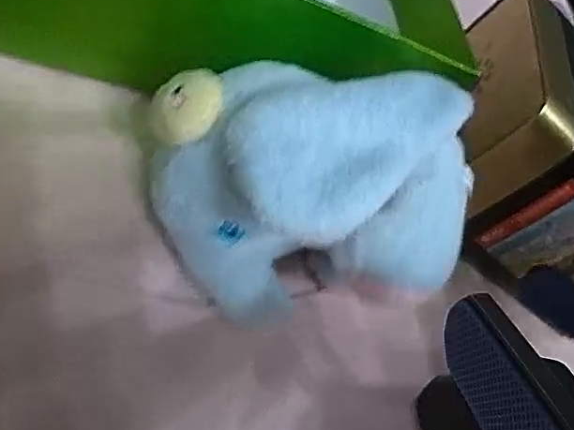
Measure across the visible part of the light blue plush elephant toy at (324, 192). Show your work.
Physical size ≈ 9.4 cm
Endpoints: (151, 192), (468, 192)
Size in pixels = 468 - 151 = 317 px
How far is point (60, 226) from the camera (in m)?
0.174
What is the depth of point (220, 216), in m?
0.164
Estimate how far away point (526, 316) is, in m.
0.257
